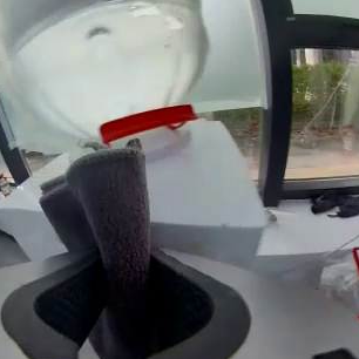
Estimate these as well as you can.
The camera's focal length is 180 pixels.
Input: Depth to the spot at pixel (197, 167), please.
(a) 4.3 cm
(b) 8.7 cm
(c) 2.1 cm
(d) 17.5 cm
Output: (d) 17.5 cm
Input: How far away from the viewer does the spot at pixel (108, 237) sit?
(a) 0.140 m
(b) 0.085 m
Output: (b) 0.085 m
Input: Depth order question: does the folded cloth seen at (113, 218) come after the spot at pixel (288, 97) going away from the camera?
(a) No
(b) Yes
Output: (a) No
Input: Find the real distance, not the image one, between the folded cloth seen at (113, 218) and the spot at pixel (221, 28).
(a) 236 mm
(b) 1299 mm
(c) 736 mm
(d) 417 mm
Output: (c) 736 mm
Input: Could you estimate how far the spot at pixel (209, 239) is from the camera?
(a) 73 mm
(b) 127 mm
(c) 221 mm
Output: (b) 127 mm
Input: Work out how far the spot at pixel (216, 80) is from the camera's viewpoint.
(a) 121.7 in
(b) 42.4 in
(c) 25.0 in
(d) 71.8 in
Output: (c) 25.0 in
